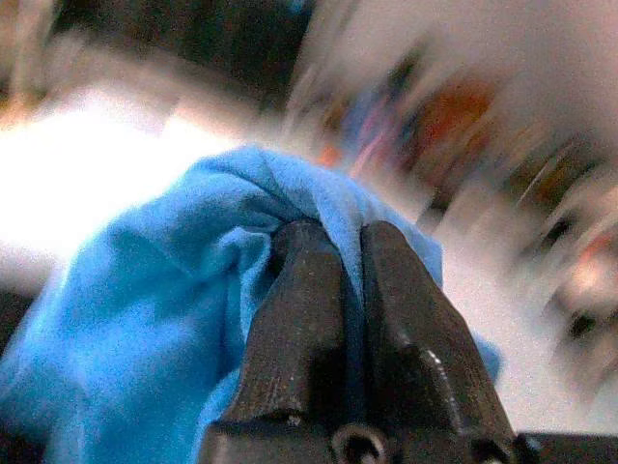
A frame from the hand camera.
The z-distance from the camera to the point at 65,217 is 0.457 m.
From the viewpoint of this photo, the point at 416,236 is 0.109 m away.
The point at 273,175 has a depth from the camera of 0.100 m.
